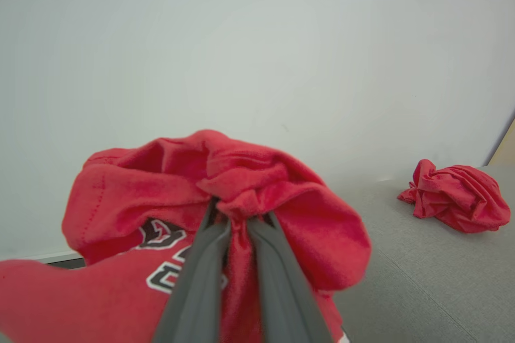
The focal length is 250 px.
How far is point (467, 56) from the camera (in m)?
0.913
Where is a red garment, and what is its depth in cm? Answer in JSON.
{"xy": [454, 193], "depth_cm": 47.5}
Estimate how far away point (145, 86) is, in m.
0.592
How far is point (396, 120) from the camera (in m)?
0.941
